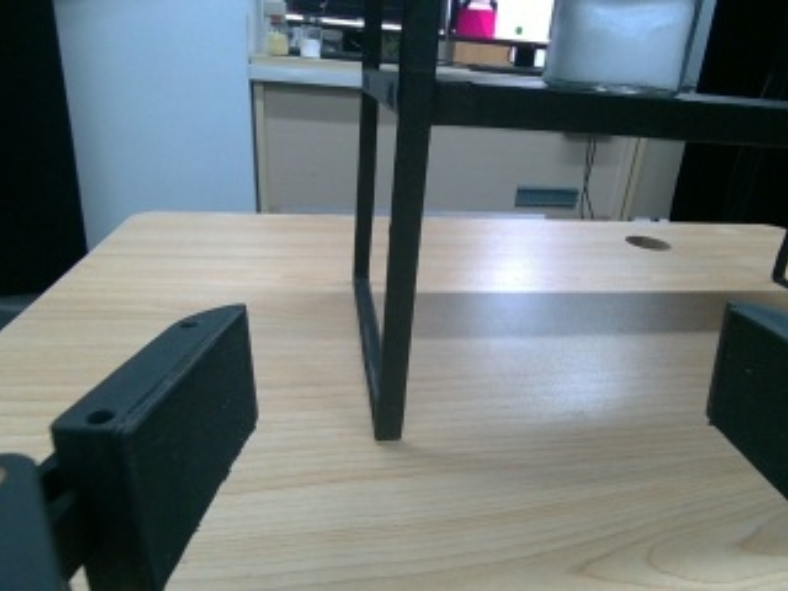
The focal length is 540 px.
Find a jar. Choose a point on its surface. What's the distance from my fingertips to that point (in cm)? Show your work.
Where the fingertips would meet: pixel (469, 331), depth: about 11.4 cm
Jar: pixel (621, 40), depth: about 23.2 cm
Forward = object depth - fingertip depth = 23.2 - 11.4 = 11.8 cm
Right of the fingertips: about 7.7 cm
Down from the fingertips: about -11.9 cm
Distance = sqrt(forward^2 + right^2 + down^2) = sqrt(11.8^2 + 7.7^2 + (-11.9)^2) = 18.4 cm
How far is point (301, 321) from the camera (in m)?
0.386
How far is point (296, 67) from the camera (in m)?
1.473
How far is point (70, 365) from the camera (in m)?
0.312
